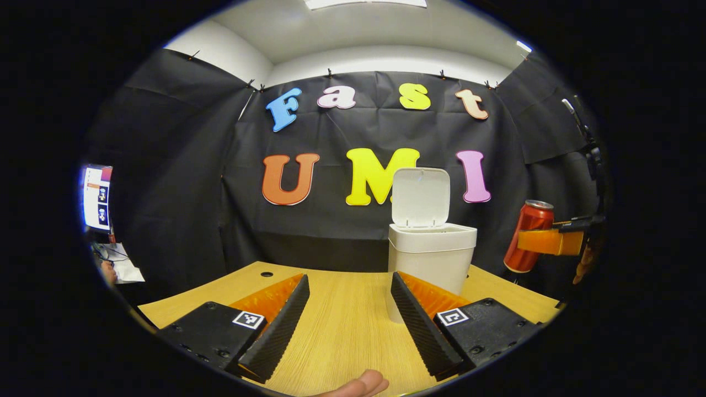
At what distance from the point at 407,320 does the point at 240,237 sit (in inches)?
36.21

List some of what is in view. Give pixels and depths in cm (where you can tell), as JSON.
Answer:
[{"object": "wooden table", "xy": [342, 325], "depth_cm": 32.3}, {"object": "lit monitor", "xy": [97, 197]}]

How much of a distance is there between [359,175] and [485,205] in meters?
0.639

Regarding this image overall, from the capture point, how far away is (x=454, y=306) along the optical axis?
3.06 inches

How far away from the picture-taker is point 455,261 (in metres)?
0.292

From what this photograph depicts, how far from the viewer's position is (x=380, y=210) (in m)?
0.741

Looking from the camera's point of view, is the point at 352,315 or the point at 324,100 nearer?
the point at 352,315

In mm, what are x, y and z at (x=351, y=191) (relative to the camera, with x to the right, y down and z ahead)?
(0, -61, 771)

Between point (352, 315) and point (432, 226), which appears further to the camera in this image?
point (432, 226)

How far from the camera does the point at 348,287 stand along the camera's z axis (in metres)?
0.545

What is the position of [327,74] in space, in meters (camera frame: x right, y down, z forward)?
(-0.153, -0.973, 0.856)

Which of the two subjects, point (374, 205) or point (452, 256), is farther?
point (374, 205)

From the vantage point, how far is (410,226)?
1.625ft

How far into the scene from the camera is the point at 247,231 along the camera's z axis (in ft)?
2.510

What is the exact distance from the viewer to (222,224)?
2.413 ft

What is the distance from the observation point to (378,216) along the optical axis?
735 mm

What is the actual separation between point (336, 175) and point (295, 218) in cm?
28.7

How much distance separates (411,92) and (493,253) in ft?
3.665
